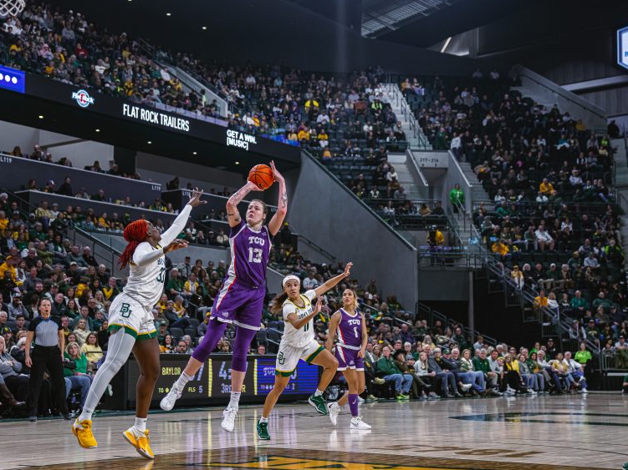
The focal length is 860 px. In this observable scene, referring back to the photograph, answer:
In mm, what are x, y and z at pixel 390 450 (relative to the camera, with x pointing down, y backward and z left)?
(1941, -7713, -684)

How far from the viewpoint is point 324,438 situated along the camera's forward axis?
905 cm

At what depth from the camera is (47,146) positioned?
30318 millimetres

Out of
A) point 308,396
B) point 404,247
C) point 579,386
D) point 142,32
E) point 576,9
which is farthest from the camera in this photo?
point 576,9

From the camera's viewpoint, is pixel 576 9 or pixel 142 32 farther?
pixel 576 9

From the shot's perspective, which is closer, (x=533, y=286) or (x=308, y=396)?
(x=308, y=396)

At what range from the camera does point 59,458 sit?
23.0 ft

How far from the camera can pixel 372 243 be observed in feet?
101

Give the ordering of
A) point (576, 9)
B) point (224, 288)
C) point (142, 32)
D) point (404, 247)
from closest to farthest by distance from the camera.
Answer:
point (224, 288) < point (404, 247) < point (142, 32) < point (576, 9)

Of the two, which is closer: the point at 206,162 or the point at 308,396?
the point at 308,396

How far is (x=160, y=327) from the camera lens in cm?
1791

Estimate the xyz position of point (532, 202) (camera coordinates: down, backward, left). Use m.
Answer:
(-1.20, -31.91, -8.04)

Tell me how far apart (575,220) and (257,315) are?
81.1 feet

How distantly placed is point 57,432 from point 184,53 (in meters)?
28.8

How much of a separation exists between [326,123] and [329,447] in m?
27.7

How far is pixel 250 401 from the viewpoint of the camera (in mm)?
17400

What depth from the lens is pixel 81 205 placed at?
2570 cm

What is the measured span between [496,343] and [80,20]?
17729 mm

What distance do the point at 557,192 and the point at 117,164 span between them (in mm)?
16460

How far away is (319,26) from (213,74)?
6.89 meters

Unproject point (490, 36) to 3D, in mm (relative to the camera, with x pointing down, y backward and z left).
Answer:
(-10431, -45466, -9244)

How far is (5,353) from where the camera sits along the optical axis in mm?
13438

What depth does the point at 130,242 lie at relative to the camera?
707cm
